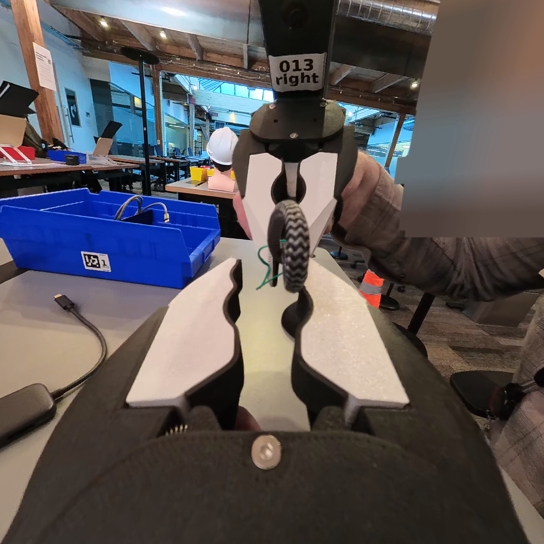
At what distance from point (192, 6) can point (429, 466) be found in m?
4.76

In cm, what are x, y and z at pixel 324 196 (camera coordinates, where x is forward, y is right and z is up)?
(16.1, 3.3, 4.8)

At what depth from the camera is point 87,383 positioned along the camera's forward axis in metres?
0.06

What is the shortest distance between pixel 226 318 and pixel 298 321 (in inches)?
9.95

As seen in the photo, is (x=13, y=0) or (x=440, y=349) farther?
(x=13, y=0)

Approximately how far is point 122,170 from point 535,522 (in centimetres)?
418.9

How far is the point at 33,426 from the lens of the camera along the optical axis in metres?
0.18

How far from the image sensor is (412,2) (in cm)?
296.6

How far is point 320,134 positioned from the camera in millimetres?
183

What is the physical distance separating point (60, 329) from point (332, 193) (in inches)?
12.92

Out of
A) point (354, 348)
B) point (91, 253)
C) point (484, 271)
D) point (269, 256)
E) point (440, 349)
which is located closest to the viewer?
point (354, 348)

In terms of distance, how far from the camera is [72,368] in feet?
0.77

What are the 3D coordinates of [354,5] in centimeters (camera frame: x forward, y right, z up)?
(294.3, 93.6, 303.2)

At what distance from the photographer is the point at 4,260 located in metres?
0.40

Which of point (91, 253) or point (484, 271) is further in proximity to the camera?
point (91, 253)

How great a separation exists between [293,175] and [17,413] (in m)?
0.28

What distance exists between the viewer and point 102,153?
3.02 m

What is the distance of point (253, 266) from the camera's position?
528 millimetres

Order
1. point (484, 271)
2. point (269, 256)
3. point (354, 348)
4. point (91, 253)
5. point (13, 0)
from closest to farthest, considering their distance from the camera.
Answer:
point (354, 348)
point (269, 256)
point (484, 271)
point (91, 253)
point (13, 0)

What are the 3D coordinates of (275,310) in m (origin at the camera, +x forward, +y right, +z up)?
(0.378, 0.004, -0.061)

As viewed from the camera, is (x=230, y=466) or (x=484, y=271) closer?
(x=230, y=466)

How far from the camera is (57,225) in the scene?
13.64 inches

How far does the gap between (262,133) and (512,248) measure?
1.086 feet
